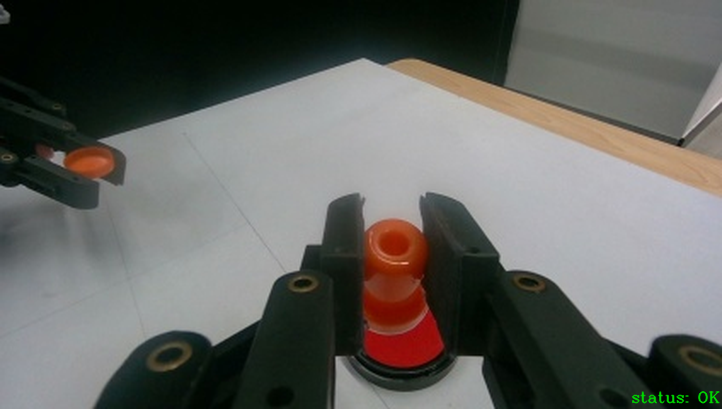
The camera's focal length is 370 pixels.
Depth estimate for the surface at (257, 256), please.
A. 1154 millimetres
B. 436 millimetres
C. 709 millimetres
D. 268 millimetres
D
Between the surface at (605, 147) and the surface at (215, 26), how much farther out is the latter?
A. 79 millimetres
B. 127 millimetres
B
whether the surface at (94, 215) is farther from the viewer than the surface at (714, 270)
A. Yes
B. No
A
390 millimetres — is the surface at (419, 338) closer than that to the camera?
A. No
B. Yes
B
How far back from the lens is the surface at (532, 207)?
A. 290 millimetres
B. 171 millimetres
A
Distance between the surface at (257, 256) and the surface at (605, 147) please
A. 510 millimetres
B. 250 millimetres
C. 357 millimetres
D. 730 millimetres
C
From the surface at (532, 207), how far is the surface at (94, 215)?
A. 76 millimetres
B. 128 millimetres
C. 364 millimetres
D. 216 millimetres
C
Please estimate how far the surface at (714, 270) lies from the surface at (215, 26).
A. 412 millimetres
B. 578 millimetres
B
